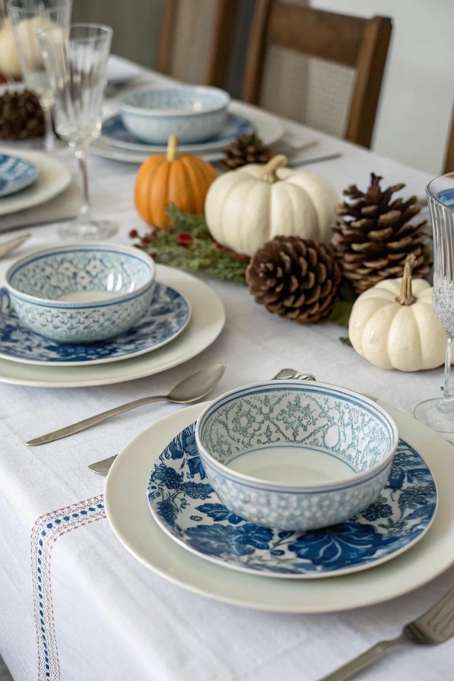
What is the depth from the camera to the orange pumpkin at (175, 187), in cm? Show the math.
Edge pixels: (199, 157), (146, 224)
Real size across the view ≈ 11.0 cm
Size in the image = √((199 - 146)² + (224 - 157)²) = 85 px
Focal length ≈ 770 px
Depth = focal length · real size / size in the image = 770 · 11.0 / 85 = 99.6 cm
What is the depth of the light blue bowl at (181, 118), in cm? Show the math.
Edge pixels: (120, 116), (227, 113)
Real size across the view ≈ 16.7 cm
Size in the image = √((227 - 120)² + (116 - 113)²) = 107 px
Depth = focal length · real size / size in the image = 770 · 16.7 / 107 = 120.2 cm
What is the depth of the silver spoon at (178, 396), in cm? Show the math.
Edge pixels: (30, 446), (226, 366)
Real size across the view ≈ 17.2 cm
Size in the image = √((226 - 30)² + (446 - 366)²) = 212 px
Depth = focal length · real size / size in the image = 770 · 17.2 / 212 = 62.5 cm
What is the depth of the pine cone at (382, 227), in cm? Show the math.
Edge pixels: (372, 172), (371, 287)
Real size across the view ≈ 11.3 cm
Size in the image = √((372 - 371)² + (287 - 172)²) = 115 px
Depth = focal length · real size / size in the image = 770 · 11.3 / 115 = 75.7 cm
